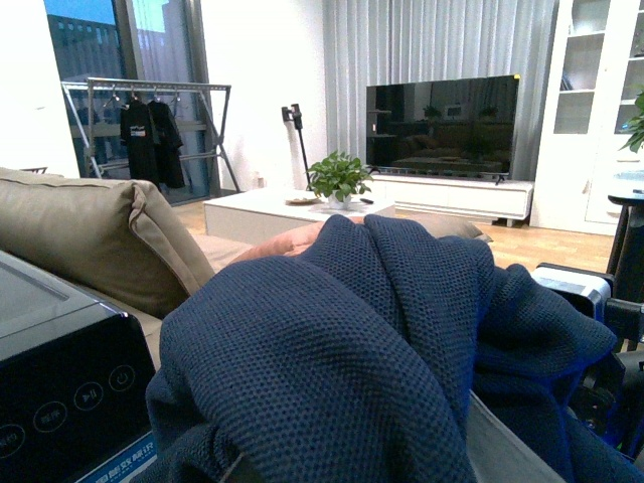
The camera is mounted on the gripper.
<question>Which lies at the greater depth: the sofa at [91, 230] or the clothes at [333, 343]?</question>
<answer>The sofa.</answer>
<question>Which lies at the greater depth: the point at [384, 309] or the point at [26, 204]?</question>
<answer>The point at [26, 204].</answer>
<question>Which lies at the greater depth: the point at [121, 383] or the point at [250, 340]?</question>
<answer>The point at [121, 383].</answer>
<question>Which lies at the greater depth: the point at [115, 454] or the point at [629, 242]?</question>
<answer>The point at [629, 242].</answer>
<question>What's the range from the camera to the point at [126, 255] (cm)?</question>
<answer>65.0 cm.</answer>
<question>How far off is the clothes at [333, 343] from the sofa at [91, 230] (cm)?</question>
<answer>69.4 cm.</answer>
